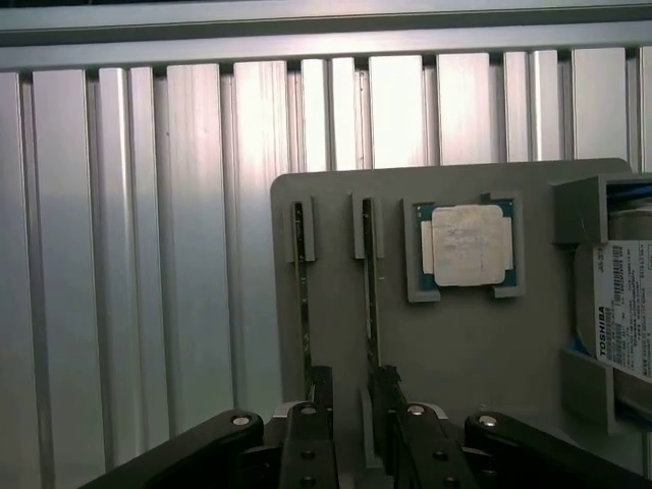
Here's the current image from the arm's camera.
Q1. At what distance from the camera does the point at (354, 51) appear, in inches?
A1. Roughly 9.3 inches

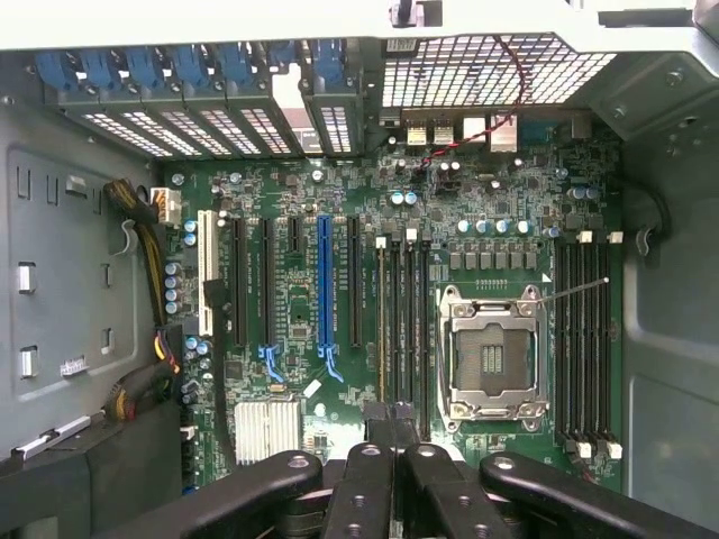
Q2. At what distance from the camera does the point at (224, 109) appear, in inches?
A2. Roughly 8.5 inches

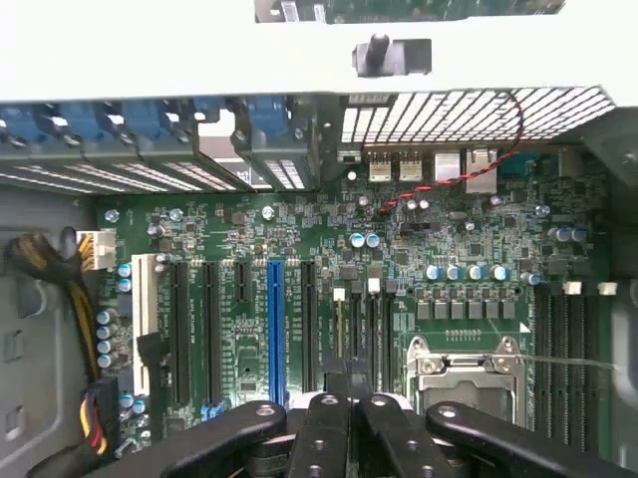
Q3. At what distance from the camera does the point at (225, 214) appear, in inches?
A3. Roughly 9.7 inches

